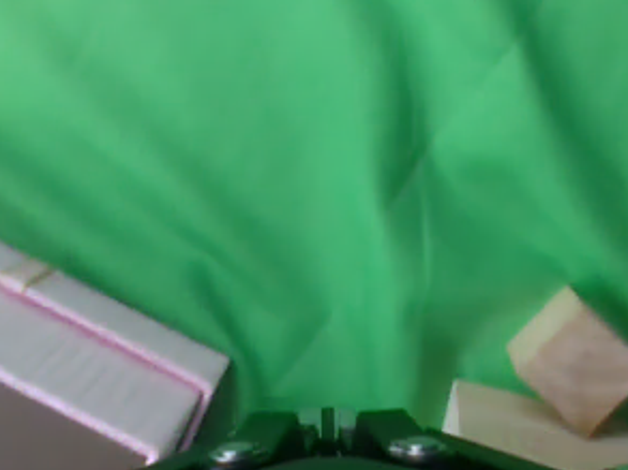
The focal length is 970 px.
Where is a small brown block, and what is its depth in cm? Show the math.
Position in the image: (584, 370)
Endpoints: (532, 322), (619, 405)
Size in pixels = sqrt((619 - 532)**2 + (405 - 322)**2) = 120 px
Physical size ~ 3.7 cm
Distance from the camera = focal length * physical size / size in pixels = 970 * 3.7 / 120 = 29.9 cm
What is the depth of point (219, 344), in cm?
34.2
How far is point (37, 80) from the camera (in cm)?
33.7
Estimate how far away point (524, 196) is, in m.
0.329
